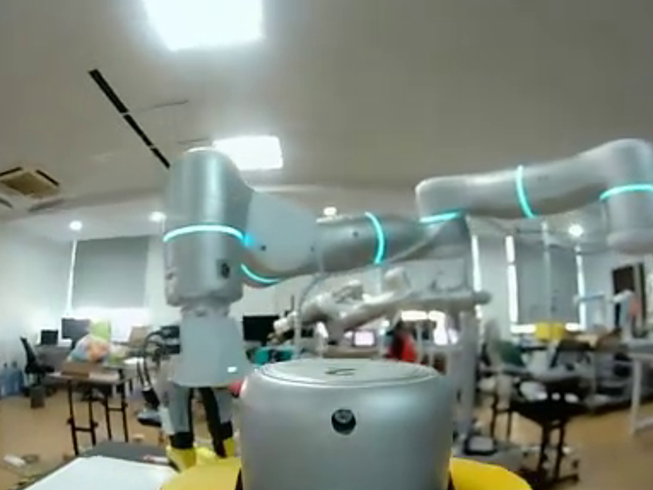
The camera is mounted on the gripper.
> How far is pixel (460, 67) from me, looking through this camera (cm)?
208.3 centimeters
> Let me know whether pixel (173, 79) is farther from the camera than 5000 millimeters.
no
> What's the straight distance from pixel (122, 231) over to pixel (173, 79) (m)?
3.469 meters
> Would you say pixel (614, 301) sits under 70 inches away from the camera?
no
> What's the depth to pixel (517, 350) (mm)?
2096 millimeters
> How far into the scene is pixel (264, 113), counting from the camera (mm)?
2714 millimeters
